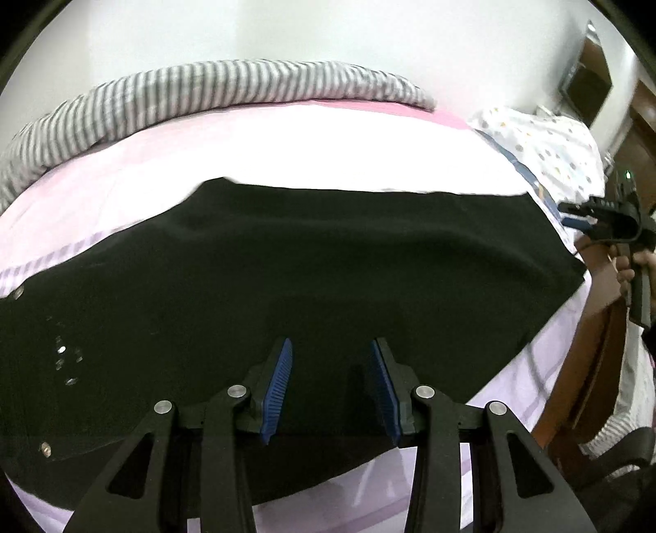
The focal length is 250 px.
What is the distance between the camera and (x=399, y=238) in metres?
0.215

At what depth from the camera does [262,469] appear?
0.103 m

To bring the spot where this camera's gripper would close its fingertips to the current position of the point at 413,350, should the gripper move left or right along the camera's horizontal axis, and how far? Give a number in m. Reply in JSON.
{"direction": "right", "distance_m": 0.059}

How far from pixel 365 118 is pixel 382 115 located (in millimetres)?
57

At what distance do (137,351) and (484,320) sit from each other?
0.867ft

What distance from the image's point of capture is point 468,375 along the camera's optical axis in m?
0.158

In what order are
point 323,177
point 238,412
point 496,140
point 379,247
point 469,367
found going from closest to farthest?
point 238,412
point 469,367
point 379,247
point 323,177
point 496,140

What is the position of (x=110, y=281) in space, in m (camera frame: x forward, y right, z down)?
(0.136, -0.161, 0.004)

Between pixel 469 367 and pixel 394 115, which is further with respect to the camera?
pixel 394 115

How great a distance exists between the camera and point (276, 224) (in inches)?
7.62

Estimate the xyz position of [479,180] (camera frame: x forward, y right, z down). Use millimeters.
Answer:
(340, 249, -157)

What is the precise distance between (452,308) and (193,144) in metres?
0.335

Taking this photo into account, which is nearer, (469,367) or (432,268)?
(469,367)

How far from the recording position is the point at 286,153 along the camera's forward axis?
266 mm

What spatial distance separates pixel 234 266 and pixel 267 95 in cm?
33.4

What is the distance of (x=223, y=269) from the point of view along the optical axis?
0.164 m

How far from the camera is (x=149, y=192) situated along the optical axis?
20.0cm

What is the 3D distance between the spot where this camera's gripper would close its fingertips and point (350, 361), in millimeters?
28

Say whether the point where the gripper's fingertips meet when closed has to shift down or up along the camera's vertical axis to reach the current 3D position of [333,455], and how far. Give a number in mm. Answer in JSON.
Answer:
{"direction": "down", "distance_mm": 66}

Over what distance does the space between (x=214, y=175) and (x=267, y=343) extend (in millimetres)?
184

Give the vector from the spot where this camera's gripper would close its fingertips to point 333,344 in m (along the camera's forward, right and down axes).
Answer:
(0.022, 0.004, 0.007)

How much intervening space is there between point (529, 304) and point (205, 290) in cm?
30.7

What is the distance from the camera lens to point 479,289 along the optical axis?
205mm

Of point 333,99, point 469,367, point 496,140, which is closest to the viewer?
point 469,367

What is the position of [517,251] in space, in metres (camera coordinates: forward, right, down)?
(0.254, 0.240, -0.031)

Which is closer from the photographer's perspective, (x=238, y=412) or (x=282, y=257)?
(x=238, y=412)

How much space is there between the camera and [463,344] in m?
0.171
